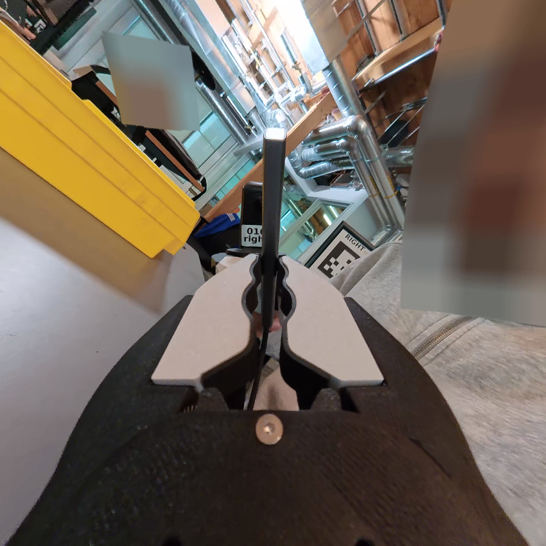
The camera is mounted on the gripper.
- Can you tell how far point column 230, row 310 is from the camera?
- 87 mm
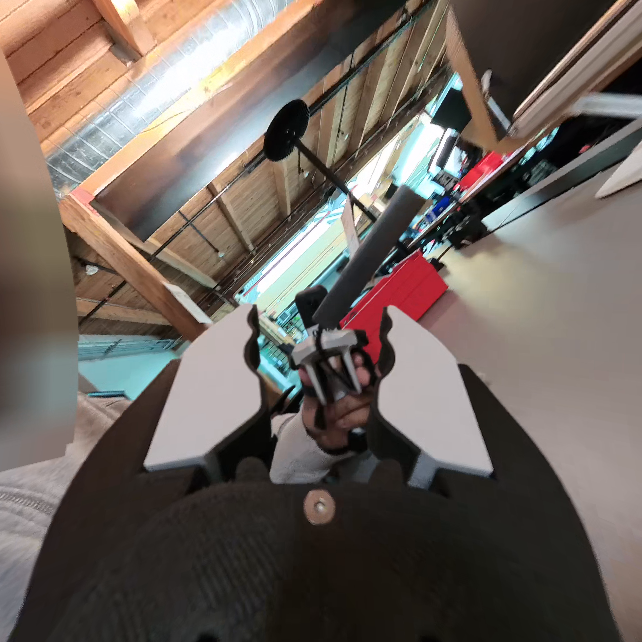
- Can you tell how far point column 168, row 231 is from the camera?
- 4019 mm
